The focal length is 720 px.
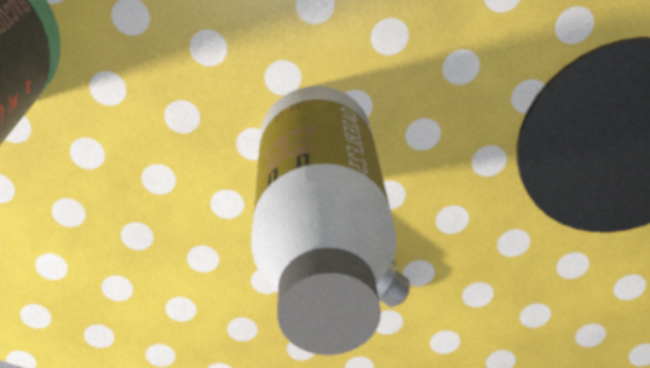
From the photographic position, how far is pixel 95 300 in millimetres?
352

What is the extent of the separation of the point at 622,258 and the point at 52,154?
0.882 ft

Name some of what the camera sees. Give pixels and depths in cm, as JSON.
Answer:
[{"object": "bottle", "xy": [322, 219], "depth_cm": 22.1}, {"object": "coaster", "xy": [626, 134], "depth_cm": 31.7}]

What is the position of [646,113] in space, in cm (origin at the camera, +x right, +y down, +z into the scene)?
(13.5, -3.0, 31.2)

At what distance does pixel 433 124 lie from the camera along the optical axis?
315 millimetres

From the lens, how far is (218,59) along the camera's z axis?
297mm

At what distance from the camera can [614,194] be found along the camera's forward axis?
331 mm

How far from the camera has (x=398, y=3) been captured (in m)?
0.289

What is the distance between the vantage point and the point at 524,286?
358mm

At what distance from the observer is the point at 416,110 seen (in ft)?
1.022

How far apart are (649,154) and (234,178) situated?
0.181 metres

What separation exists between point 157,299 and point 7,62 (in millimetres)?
154

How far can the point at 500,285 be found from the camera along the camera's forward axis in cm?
35.7

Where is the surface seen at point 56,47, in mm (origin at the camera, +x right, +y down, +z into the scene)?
(-107, -54, 284)
